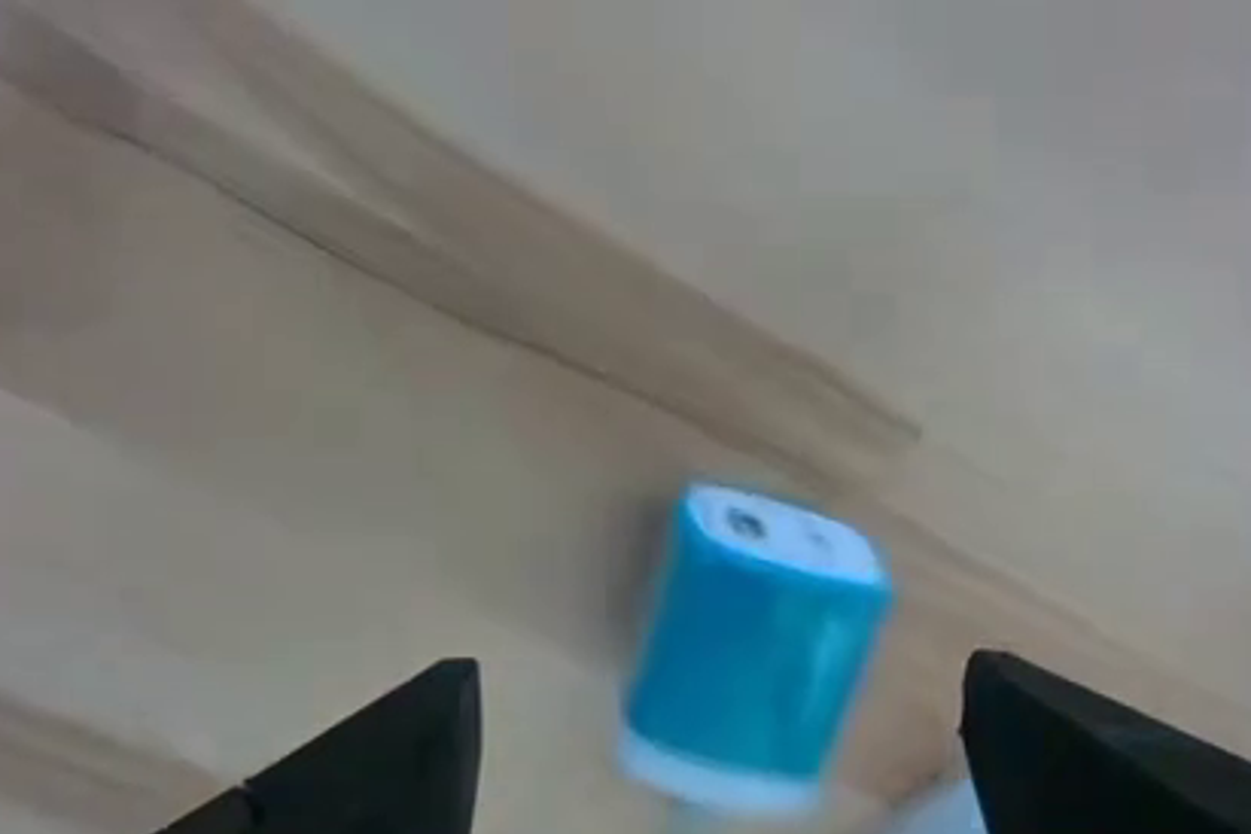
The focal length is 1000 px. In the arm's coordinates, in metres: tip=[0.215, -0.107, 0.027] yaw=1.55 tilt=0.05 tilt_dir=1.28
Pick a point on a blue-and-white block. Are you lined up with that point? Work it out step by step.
Blue-and-white block: pixel (744, 646)
Spot straight below the gripper: (719, 609)
Gap right in the picture ≈ 0.003 m
Gap up in the picture ≈ -0.005 m
Picture right, in the arm's axes = (cos(yaw), sin(yaw)) = (cos(1.55), sin(1.55)) = (0.021, 1.000)
Picture up, in the arm's axes = (-sin(yaw), cos(yaw)) = (-1.000, 0.021)
Move = gap right * picture right + gap up * picture up = 0.003 * (0.021, 1.000) + (-0.005) * (-1.000, 0.021) = (0.005, 0.003) m
New position = tip + move = (0.215, -0.107) + (0.005, 0.003) = (0.220, -0.104) m
Length of the move = sqrt(0.005^2 + 0.003^2) = 0.006 m
Lined up (within 0.02 m)? 0.006 < 0.02, so yes
